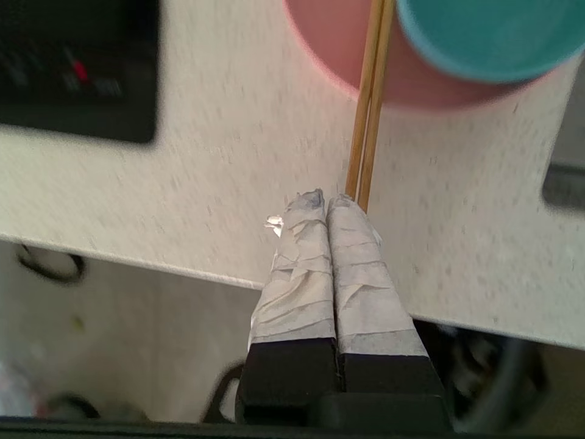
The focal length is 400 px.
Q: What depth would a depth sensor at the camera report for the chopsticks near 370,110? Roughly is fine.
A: Somewhere near 252 mm.
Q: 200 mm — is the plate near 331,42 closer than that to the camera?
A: no
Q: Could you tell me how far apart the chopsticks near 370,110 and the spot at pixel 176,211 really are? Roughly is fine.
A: Somewhere around 175 mm.
